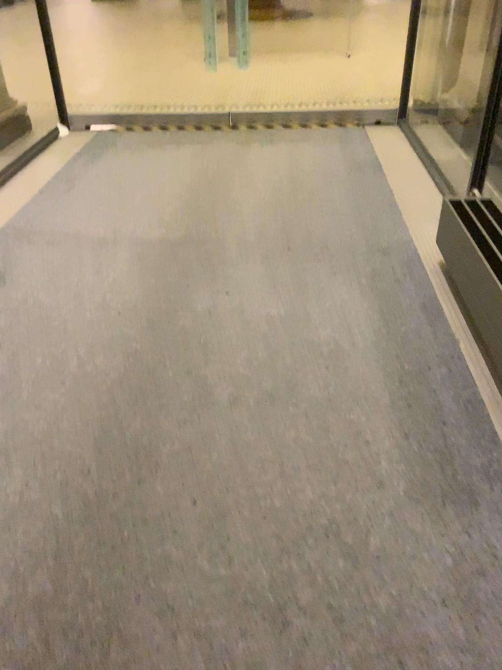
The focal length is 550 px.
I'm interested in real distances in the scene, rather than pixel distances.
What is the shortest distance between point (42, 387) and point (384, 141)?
3.23 metres

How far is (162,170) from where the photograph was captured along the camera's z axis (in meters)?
3.77

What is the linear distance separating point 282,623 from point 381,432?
2.13ft

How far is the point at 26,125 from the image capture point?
4473 millimetres

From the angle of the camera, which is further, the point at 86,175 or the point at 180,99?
the point at 180,99

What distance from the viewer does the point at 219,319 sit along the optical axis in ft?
7.20

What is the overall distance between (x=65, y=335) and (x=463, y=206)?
170cm

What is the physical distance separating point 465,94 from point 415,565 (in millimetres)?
3830

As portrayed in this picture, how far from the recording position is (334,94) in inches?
195

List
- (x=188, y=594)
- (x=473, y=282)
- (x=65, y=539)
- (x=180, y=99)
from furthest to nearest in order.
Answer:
(x=180, y=99) > (x=473, y=282) > (x=65, y=539) > (x=188, y=594)

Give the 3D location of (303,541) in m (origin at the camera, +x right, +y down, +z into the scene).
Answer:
(0.13, 0.53, 1.36)

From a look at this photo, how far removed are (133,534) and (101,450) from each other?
322 mm

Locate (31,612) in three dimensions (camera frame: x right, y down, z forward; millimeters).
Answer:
(-489, 636, 1239)

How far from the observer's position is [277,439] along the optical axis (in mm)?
1646

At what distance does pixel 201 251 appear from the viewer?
8.90 ft

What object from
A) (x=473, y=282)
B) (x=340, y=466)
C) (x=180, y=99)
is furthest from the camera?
(x=180, y=99)

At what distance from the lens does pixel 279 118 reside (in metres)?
4.65

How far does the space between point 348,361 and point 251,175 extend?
2037 millimetres

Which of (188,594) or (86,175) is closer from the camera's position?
(188,594)

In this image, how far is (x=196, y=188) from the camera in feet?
11.3

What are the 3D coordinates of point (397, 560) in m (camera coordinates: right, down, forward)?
(0.35, 0.55, 1.30)

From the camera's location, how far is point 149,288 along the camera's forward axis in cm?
242
